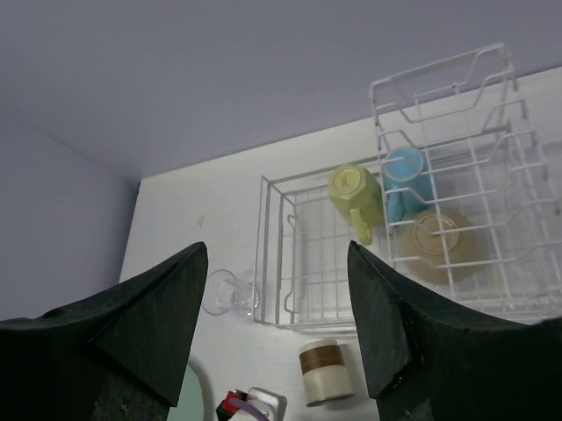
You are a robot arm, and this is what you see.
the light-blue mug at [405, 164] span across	6.7 cm
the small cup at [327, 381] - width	6.5 cm
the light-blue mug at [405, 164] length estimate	10.3 cm
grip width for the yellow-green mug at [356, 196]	7.1 cm
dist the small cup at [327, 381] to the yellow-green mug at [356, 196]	27.4 cm
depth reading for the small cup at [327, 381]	50.3 cm
